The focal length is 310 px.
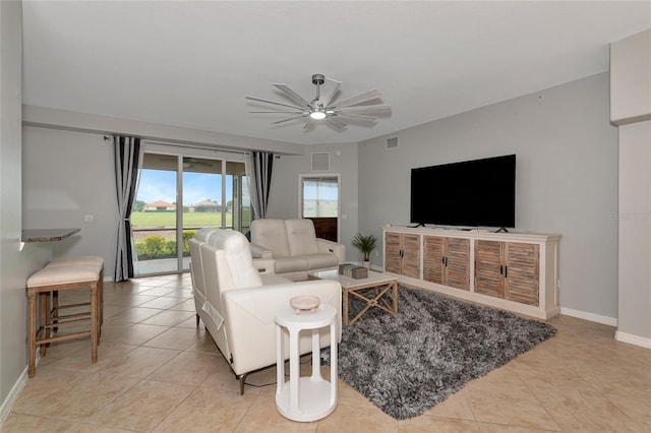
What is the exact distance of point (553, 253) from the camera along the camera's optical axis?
353cm

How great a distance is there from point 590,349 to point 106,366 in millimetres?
4037

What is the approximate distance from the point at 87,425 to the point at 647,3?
15.0 feet

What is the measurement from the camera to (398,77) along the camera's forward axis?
133 inches

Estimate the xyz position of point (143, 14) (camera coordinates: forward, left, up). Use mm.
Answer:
(2291, 1362, 1515)

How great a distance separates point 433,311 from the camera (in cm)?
353

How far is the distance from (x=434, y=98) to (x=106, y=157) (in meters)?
5.31

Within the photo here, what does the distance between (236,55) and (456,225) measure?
12.1 ft

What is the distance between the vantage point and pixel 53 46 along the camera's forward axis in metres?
2.74

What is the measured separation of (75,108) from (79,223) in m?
1.81

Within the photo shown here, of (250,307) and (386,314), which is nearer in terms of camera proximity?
(250,307)

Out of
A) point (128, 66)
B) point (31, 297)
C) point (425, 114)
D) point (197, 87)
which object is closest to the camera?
point (31, 297)

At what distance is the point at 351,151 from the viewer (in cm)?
669

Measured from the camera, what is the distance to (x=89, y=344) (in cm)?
279

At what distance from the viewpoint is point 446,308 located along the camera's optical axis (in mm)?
3635

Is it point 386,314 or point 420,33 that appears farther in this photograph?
point 386,314

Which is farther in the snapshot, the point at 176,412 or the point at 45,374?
the point at 45,374

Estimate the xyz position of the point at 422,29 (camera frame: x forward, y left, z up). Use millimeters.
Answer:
(2475, -787, 1513)

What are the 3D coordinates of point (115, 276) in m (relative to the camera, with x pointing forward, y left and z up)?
(5.12, 3.53, -1.02)

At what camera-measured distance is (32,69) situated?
3.20 metres

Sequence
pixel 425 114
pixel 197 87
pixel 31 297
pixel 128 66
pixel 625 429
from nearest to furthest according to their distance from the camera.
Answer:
pixel 625 429
pixel 31 297
pixel 128 66
pixel 197 87
pixel 425 114

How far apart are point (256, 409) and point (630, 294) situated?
341 cm

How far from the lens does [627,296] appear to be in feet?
9.32
